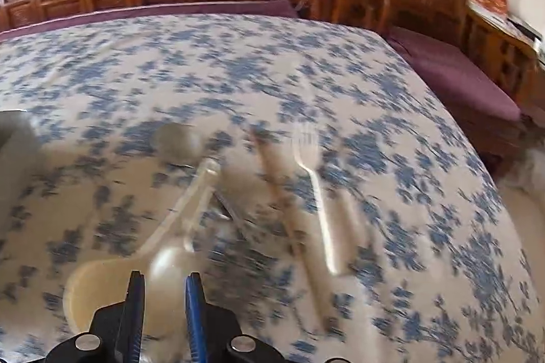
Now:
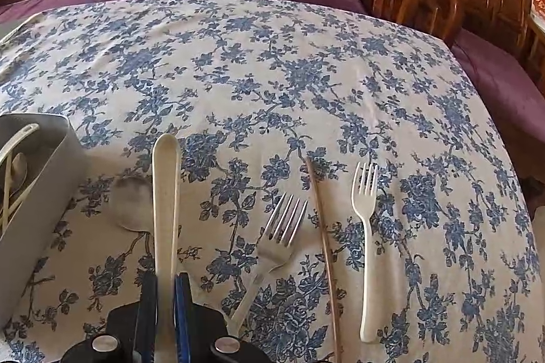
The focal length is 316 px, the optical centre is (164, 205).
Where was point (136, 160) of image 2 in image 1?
[90, 148]
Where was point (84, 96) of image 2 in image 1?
[39, 104]
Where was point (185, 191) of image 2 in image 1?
[136, 167]
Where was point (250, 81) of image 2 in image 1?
[191, 77]
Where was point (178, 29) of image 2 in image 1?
[124, 45]
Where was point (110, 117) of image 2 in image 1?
[64, 117]
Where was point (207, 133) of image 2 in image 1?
[154, 120]
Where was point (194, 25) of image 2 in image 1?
[140, 41]
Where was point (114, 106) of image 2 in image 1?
[67, 109]
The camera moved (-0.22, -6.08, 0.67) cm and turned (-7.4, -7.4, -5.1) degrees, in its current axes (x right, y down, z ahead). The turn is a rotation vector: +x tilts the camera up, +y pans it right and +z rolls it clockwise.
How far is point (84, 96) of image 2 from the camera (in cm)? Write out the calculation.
Same point in image 1: (39, 104)
Lens distortion: too large to triangulate
Depth ≈ 38.8 cm
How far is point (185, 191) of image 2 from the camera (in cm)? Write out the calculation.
Same point in image 1: (136, 167)
Lens distortion: small
Corrected for the turn = (136, 167) rotated by (7.4, 7.4, 5.1) degrees = (182, 124)
Parallax in y = 124 − 191 = -67 px
Pixels from centre = 124 − 205 = -81 px
Depth = (focal length × move down − pixels from centre × move ahead) / parallax = (316 × (-6.08) − (-81) × 0.67) / (-67) = (-1921.28 − (-54.27)) / (-67) = -1867.01 / (-67) = 27.9 cm
